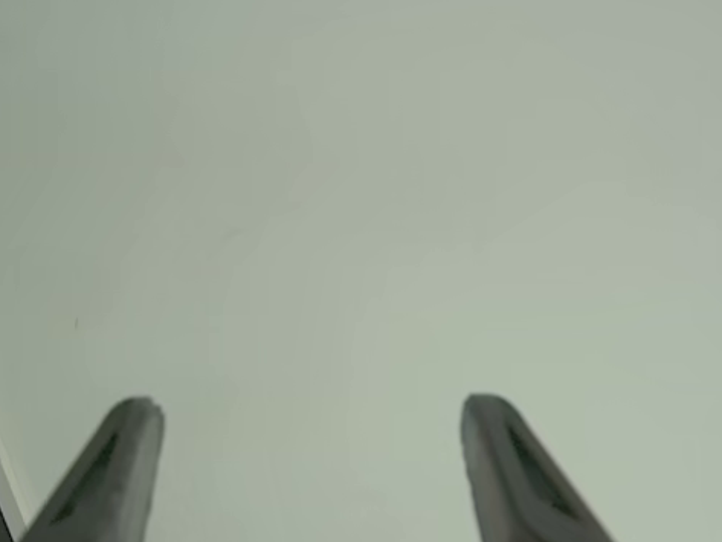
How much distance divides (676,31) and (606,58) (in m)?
0.06

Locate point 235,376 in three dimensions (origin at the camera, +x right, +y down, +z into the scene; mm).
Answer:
(-131, 111, 763)

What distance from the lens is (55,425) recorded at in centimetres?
78.0

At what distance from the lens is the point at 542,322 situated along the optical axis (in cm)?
75.0

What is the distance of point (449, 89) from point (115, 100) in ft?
0.97

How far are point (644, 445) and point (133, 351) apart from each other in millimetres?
550

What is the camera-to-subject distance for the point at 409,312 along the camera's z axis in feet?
2.44

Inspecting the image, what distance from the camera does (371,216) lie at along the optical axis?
2.331ft

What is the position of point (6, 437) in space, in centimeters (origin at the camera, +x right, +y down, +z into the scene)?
(-39.7, 18.5, 78.4)

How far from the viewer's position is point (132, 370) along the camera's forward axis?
75.8cm

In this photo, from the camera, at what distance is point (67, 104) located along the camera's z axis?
2.190ft

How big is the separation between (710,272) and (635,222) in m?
0.09

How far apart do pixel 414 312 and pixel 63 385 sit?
1.248 feet

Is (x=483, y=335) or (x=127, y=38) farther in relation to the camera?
(x=483, y=335)

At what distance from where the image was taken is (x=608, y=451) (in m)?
0.80

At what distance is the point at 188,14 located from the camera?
0.65 m

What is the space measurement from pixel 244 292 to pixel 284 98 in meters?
0.19

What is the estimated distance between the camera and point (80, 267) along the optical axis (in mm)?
720

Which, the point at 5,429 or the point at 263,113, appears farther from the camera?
the point at 5,429

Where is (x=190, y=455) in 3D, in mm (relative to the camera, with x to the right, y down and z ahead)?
(-189, 205, 794)
